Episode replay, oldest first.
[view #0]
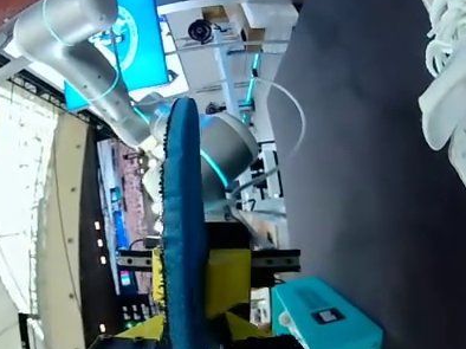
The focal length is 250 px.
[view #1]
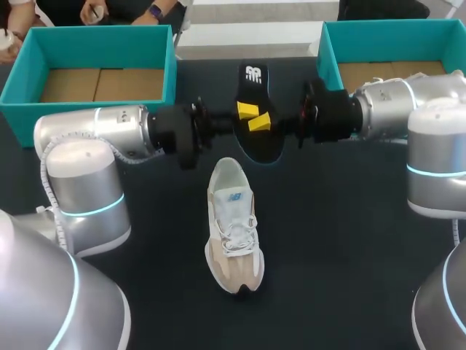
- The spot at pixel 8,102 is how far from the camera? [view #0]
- About 3.26 m.
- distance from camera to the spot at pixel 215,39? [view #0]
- About 2.43 m.
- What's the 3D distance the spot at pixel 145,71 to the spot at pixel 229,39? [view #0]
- About 1.66 m.
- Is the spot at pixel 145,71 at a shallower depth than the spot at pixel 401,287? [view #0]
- No.
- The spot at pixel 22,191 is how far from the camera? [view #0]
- About 3.72 m.
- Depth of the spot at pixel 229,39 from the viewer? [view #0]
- About 2.56 m.
